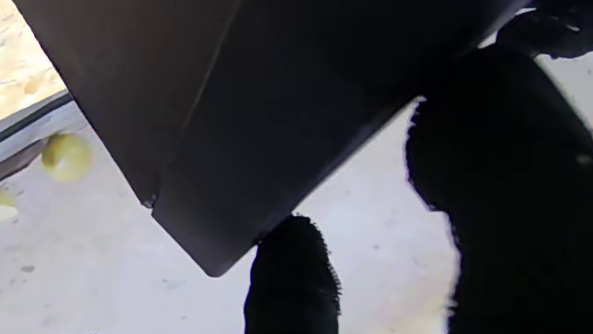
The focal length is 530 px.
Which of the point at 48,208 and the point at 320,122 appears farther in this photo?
the point at 48,208

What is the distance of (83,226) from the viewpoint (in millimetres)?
389

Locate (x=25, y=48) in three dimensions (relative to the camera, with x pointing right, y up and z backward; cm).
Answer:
(-16.5, 7.5, -30.0)

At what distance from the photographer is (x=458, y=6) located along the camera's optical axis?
7.5 cm

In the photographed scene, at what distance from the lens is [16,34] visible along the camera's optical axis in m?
0.283

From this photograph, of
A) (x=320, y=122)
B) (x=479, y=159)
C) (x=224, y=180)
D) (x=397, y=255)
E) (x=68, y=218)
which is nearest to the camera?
(x=479, y=159)

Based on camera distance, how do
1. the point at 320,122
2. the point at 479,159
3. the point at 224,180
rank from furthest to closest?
the point at 224,180
the point at 320,122
the point at 479,159

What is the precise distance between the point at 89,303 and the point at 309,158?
31.0 centimetres

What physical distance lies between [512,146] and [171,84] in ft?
0.251

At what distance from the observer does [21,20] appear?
0.904ft

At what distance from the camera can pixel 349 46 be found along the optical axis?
8.6 centimetres

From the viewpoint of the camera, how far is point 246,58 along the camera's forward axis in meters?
0.102

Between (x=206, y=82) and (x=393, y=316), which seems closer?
(x=206, y=82)

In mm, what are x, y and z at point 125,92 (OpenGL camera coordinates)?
(-48, 22, -146)

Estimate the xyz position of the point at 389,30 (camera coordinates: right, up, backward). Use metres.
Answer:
(0.012, 0.019, -0.081)

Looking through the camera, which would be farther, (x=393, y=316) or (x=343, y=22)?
(x=393, y=316)

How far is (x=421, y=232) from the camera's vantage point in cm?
47.7

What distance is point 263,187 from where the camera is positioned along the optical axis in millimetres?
122

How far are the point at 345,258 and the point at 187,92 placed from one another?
337 mm

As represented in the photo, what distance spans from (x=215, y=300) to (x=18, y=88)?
0.682ft

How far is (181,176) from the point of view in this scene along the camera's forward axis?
146mm

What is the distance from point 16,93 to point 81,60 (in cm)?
21.8

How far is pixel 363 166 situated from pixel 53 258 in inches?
10.75
